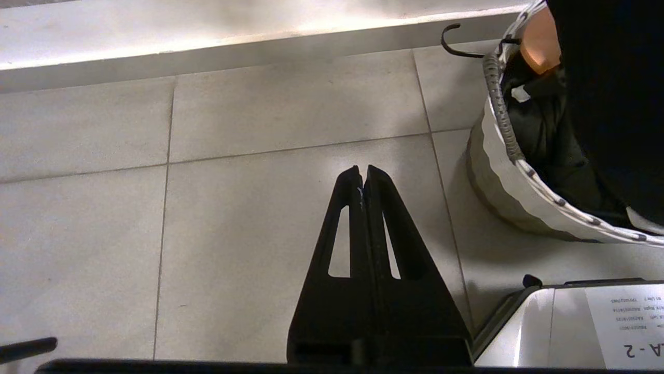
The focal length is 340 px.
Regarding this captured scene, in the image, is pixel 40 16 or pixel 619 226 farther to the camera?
pixel 40 16

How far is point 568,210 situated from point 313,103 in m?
0.56

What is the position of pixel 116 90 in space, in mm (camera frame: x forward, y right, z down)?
(817, -533, -239)

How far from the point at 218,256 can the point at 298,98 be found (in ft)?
1.29

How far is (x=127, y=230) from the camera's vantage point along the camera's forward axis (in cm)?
69.9

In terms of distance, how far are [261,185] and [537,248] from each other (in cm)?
56.6

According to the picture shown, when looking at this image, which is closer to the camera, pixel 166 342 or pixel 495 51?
pixel 495 51

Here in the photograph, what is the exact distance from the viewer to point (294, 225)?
2.266ft

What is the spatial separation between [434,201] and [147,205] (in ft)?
1.98

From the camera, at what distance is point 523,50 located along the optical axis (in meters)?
0.42

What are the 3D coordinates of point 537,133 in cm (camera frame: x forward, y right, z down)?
(43.4, 25.8, -7.0)

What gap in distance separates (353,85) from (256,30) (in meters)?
0.24

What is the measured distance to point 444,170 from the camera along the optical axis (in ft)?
2.35

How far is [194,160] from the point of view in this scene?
29.40 inches

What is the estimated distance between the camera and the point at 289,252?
67.2 centimetres

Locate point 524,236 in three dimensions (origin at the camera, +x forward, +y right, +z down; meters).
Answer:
(0.665, 0.370, 0.094)

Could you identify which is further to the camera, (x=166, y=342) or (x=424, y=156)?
(x=424, y=156)

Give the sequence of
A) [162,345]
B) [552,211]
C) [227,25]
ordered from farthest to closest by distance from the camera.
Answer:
[227,25] → [162,345] → [552,211]

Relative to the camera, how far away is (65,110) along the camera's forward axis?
0.80 metres

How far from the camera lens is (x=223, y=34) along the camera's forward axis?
0.74 meters

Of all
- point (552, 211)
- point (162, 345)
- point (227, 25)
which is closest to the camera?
point (552, 211)

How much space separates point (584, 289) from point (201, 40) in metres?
0.82

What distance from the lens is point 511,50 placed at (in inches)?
17.08
